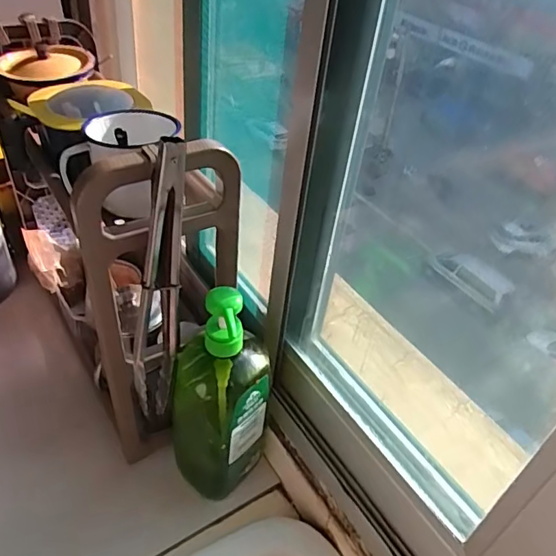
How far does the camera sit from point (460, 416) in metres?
0.659

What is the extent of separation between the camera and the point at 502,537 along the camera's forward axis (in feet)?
1.214

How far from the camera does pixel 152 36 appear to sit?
1277 millimetres

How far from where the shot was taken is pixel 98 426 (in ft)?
2.216

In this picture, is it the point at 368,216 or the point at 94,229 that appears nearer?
the point at 94,229

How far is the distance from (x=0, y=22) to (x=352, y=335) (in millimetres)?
601

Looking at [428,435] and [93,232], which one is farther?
[428,435]

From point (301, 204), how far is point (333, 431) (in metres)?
0.249

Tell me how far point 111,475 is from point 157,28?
1.067 metres

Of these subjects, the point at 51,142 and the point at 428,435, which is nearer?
the point at 51,142

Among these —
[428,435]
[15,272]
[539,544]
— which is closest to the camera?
[539,544]

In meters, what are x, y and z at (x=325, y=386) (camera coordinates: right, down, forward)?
(0.050, 0.114, 0.533)

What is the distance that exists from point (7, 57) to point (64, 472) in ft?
1.667

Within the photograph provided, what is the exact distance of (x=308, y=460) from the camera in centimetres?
57.7

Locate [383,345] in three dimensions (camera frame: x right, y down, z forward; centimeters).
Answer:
(15.1, 9.7, 73.2)

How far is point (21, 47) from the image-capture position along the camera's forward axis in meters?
0.646

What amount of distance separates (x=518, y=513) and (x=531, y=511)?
10 millimetres

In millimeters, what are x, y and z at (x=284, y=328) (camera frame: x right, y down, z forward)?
(7, 56, 568)

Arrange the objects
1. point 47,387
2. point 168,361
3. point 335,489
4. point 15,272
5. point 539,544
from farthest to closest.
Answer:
point 15,272 > point 47,387 > point 335,489 > point 168,361 > point 539,544

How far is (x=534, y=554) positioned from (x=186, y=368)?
1.135ft

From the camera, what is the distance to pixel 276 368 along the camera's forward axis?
59.2cm

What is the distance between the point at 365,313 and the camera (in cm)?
77.5

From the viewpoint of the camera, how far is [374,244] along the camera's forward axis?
1.716 ft
